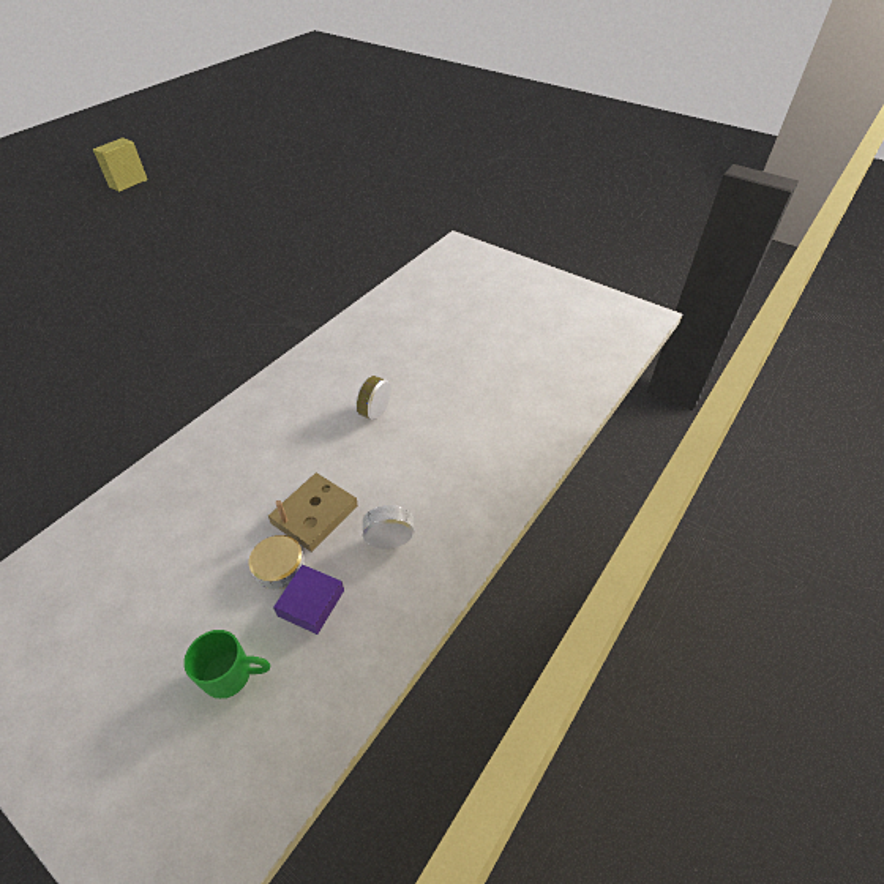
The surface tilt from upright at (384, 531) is 1°.
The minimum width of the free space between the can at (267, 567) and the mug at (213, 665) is 10.4 cm.
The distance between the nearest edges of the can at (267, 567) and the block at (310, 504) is 0.8 cm.
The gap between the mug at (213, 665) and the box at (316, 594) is 7.0 cm.
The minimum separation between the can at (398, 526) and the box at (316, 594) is 7.8 cm.
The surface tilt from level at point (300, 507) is 1°.
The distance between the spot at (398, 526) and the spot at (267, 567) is 21.8 cm.
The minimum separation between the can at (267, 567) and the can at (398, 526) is 10.1 cm.
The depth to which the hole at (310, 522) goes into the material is 0.7 cm.
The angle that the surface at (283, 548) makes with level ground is 0°.
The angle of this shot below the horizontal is 49°.
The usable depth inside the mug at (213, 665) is 6.7 cm.
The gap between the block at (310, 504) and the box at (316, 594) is 4.1 cm.
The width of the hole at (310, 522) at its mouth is 2.4 cm.
